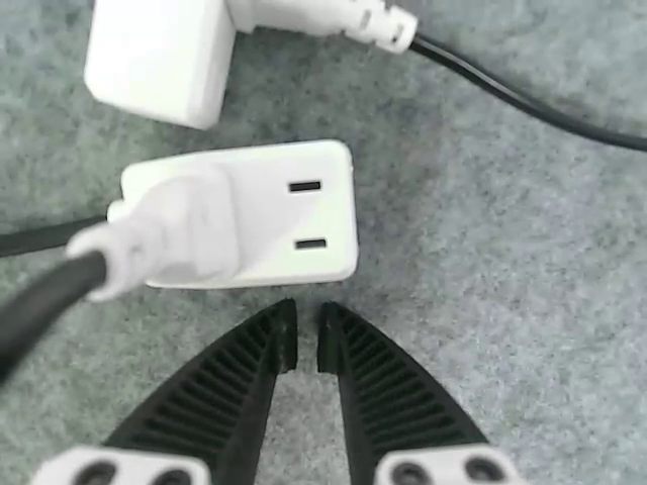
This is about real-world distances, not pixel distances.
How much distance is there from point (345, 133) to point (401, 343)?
58mm

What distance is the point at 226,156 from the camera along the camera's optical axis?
95 millimetres

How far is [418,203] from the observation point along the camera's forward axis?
4.63 inches

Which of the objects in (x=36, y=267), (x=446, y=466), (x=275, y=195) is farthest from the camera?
(x=36, y=267)

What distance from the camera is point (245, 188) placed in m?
0.095

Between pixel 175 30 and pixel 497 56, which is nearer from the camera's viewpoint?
pixel 175 30

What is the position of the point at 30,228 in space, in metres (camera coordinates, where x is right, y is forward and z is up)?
(-0.077, 0.116, 0.004)

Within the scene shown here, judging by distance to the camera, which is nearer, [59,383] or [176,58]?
[176,58]

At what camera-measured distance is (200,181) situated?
0.300 feet

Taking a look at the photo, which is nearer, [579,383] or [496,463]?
[496,463]

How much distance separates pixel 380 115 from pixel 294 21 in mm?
31

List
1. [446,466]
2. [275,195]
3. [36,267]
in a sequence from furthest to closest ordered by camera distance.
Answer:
[36,267] → [275,195] → [446,466]

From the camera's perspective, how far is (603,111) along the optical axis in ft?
0.376

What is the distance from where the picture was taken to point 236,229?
0.096 m

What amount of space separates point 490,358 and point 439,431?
0.049 metres

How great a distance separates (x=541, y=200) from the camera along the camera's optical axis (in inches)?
4.66

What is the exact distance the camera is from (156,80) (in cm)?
8.3

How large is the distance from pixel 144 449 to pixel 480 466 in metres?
0.056

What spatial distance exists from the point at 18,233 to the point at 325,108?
0.083m

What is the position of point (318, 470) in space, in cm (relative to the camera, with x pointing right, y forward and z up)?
(-0.4, 13.1, -6.5)

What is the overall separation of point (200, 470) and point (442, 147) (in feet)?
0.290

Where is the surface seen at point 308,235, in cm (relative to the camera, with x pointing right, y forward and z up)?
(-0.5, 9.7, 0.1)

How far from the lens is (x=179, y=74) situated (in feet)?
0.271
